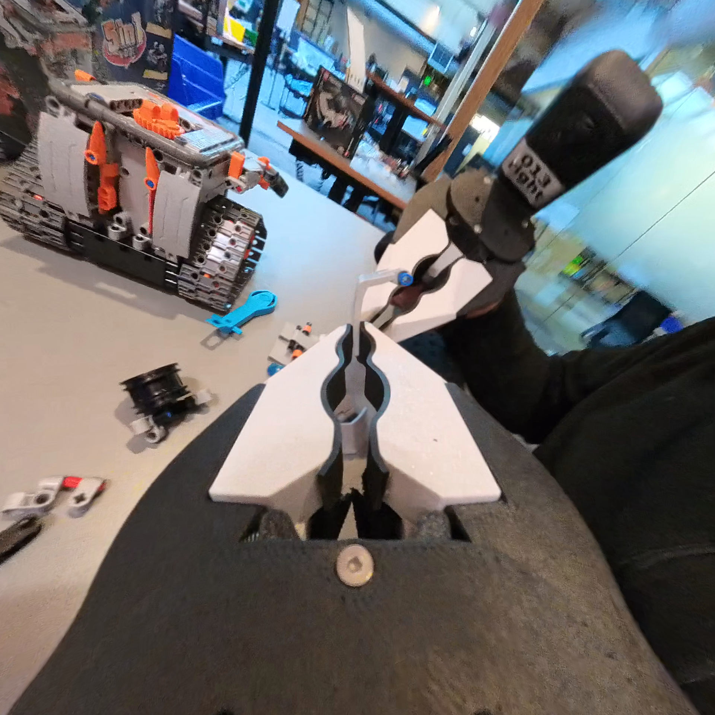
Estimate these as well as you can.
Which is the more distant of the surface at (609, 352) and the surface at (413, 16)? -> The surface at (413, 16).
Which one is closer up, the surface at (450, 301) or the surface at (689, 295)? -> The surface at (450, 301).
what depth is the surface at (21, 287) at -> 20.0 centimetres.
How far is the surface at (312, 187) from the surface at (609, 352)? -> 279.6 centimetres.
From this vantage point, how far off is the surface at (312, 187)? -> 261.7 centimetres.
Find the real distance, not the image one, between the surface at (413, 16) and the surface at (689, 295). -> 583.9 centimetres.
